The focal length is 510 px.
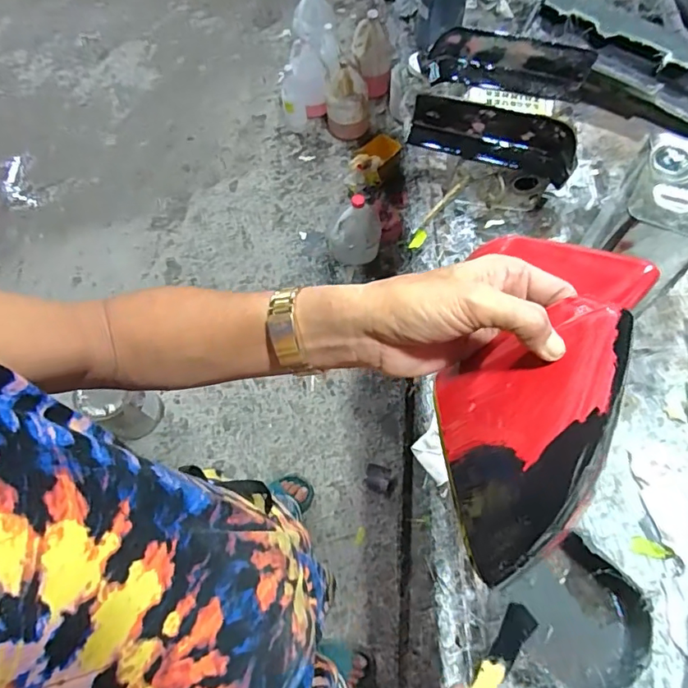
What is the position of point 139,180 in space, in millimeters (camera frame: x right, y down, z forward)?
(-720, -576, 1794)

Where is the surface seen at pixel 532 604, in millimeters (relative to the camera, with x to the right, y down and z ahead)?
(215, 298, 583)

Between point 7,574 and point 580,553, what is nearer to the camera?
point 7,574

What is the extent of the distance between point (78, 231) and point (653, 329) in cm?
176.0

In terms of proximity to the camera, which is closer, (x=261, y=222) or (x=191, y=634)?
(x=191, y=634)

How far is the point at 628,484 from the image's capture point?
0.688m

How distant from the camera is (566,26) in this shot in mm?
955

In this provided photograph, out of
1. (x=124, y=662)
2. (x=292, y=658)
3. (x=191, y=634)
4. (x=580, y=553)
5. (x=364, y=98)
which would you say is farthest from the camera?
(x=364, y=98)

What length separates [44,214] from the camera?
176.5 cm

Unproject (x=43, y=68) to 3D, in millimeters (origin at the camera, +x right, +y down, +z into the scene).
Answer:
(-1226, -1125, 2084)

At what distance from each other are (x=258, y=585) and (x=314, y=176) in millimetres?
1661

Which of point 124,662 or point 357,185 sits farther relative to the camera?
point 357,185

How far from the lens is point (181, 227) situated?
5.876 ft

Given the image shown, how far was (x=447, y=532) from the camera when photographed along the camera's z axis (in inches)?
26.29

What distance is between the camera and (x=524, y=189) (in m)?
0.847

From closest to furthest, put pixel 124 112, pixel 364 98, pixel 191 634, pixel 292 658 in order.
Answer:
1. pixel 191 634
2. pixel 292 658
3. pixel 364 98
4. pixel 124 112

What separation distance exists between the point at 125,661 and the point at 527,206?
0.855 metres

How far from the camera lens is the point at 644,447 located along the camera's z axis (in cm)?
71.0

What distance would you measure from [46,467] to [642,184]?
686mm

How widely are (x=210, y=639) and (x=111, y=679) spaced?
0.281 feet

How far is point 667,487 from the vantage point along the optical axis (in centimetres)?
67.8

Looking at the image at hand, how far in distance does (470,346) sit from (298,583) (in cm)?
27.4

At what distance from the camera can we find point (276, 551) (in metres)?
0.438
